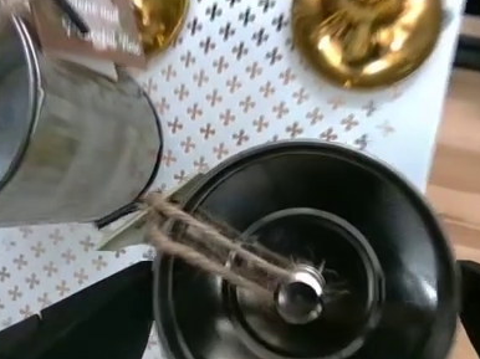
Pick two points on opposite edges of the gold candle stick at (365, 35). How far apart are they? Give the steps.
True size ≈ 6.2 cm
Endpoints: (294, 35), (438, 35)
Size in the image = 438 − 294 = 144 px
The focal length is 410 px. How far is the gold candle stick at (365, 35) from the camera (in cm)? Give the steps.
Depth = focal length × true size / size in the image = 410 × 6.2 / 144 = 17.7 cm
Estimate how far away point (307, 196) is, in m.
0.10
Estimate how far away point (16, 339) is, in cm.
6.4
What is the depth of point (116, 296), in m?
0.08
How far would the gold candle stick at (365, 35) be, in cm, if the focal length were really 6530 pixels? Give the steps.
Depth = focal length × true size / size in the image = 6530 × 6.2 / 144 = 281.2 cm
